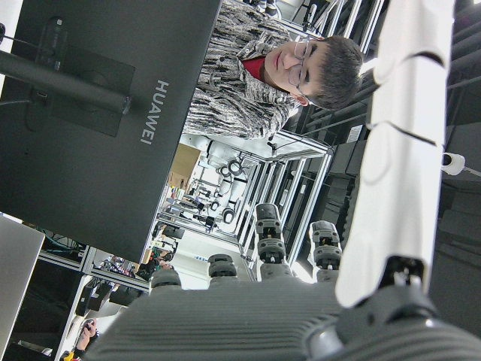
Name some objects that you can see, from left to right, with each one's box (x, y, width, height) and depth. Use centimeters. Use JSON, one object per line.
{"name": "black Huawei monitor", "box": [0, 0, 220, 261], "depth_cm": 59.9}
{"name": "clear eyeglasses", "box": [289, 37, 23, 57], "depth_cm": 103.8}

